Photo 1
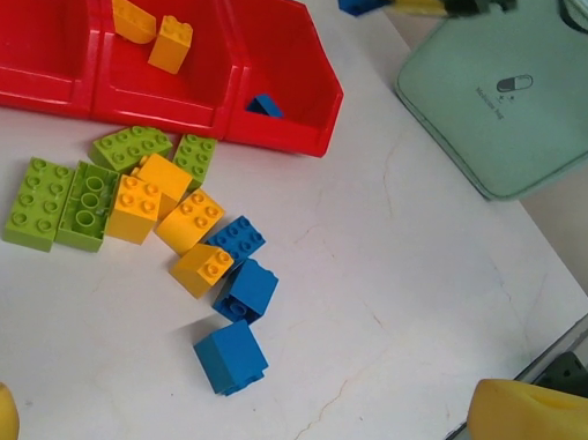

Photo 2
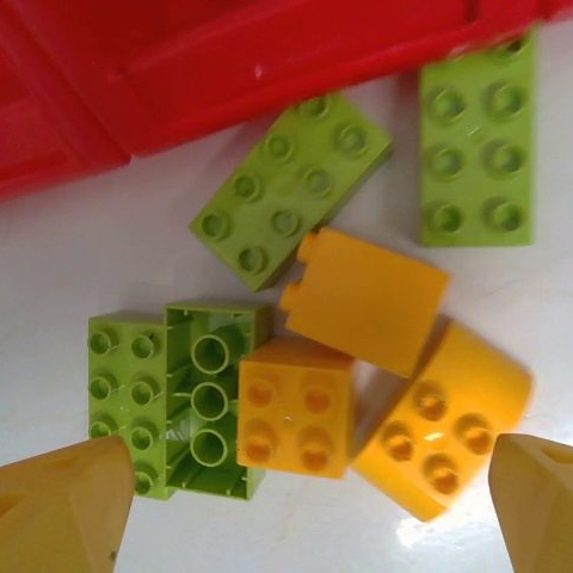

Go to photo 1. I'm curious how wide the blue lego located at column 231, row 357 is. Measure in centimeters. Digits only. 4.3
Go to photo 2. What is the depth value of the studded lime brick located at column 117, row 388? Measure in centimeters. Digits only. 16.4
